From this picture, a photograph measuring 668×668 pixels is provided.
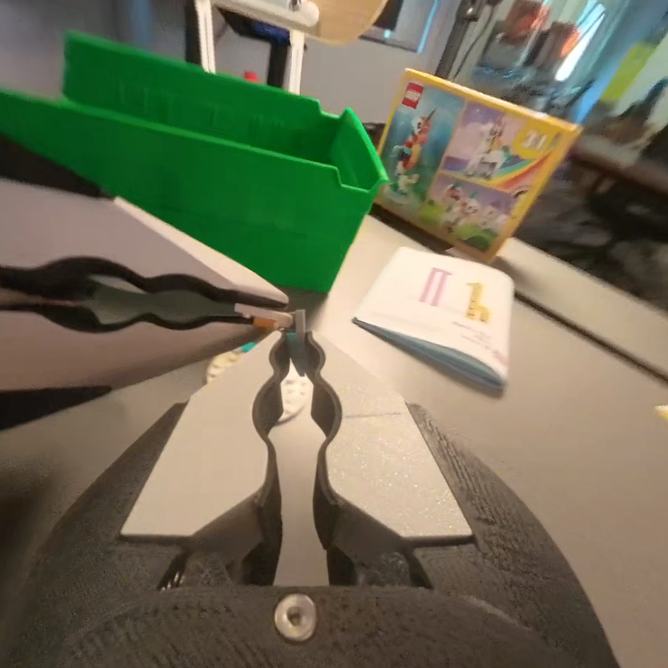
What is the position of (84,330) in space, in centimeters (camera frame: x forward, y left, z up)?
(11.0, 8.2, 0.1)

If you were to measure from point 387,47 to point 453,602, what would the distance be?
488.0 cm

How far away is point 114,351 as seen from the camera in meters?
0.112

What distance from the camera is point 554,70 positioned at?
17.034 feet

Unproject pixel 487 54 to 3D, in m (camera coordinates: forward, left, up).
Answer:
(4.840, -1.766, 3.264)

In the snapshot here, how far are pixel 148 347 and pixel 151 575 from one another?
0.263 feet

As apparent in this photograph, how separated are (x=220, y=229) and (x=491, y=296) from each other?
0.833 feet

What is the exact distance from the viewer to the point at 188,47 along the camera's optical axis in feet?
4.556

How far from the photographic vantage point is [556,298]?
43.8 cm

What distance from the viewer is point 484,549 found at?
0.203 feet

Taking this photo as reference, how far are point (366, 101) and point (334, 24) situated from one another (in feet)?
13.923

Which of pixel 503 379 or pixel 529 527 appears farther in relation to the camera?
pixel 503 379

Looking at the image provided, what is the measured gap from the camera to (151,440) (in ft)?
0.258

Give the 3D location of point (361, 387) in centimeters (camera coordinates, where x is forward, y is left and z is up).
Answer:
(10.3, -0.7, -1.6)

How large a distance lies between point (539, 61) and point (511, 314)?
6286 mm

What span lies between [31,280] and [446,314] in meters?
0.284

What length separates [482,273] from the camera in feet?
1.303

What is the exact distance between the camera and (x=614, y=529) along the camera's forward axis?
213 mm

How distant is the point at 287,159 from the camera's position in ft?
0.772

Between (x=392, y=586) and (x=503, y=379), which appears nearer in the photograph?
(x=392, y=586)
